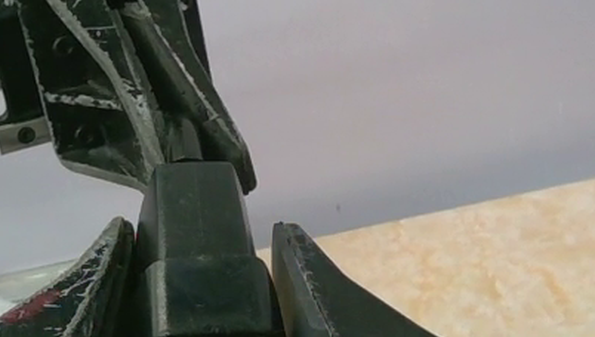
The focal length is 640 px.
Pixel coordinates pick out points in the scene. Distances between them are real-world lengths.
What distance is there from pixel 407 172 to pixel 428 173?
2.5cm

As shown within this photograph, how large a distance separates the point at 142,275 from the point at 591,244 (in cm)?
61.7

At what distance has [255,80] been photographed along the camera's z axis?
69.7cm

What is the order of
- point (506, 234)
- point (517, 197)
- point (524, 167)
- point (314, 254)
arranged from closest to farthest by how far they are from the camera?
point (314, 254) → point (506, 234) → point (517, 197) → point (524, 167)

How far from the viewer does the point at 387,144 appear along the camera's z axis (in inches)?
29.36

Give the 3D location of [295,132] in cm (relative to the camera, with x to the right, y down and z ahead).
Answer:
(-0.4, -4.2, 73.1)

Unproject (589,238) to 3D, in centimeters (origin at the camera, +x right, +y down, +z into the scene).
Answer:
(27.9, 6.7, 64.6)

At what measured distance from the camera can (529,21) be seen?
68.4cm

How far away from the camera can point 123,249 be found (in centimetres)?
12.0

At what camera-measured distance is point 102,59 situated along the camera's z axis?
16.5 centimetres

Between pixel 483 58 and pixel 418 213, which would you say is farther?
pixel 418 213

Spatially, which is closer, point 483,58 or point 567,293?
point 567,293

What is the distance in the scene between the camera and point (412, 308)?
619 mm

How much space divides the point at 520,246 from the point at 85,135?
0.547m

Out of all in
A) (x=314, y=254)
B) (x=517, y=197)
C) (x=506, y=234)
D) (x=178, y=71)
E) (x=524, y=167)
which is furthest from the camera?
(x=524, y=167)

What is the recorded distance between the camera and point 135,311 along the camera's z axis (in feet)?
0.333

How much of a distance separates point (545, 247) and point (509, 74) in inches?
7.46

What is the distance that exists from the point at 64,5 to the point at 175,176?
8.0cm

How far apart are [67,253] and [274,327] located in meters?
0.767

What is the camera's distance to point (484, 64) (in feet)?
2.311

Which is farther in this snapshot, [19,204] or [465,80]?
[19,204]

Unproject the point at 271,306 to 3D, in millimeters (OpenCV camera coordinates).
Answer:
(-4, 21, 100)

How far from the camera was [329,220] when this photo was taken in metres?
0.794
